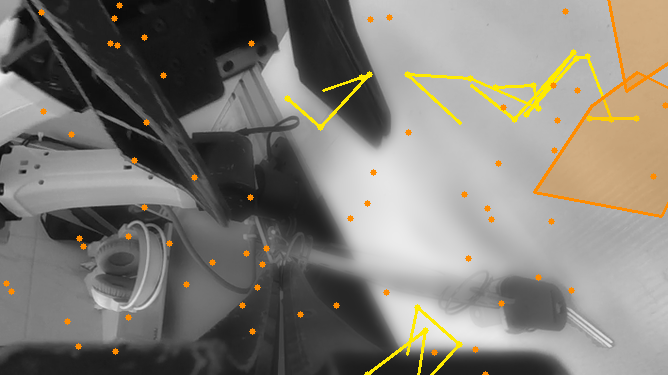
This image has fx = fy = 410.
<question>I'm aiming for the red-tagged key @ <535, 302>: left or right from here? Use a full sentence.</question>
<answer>From the hand's current position, the red-tagged key @ <535, 302> is to the right.</answer>
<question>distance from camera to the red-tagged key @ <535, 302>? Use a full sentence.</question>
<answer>From where the picture was taken, the red-tagged key @ <535, 302> is about 26.6 cm away.</answer>
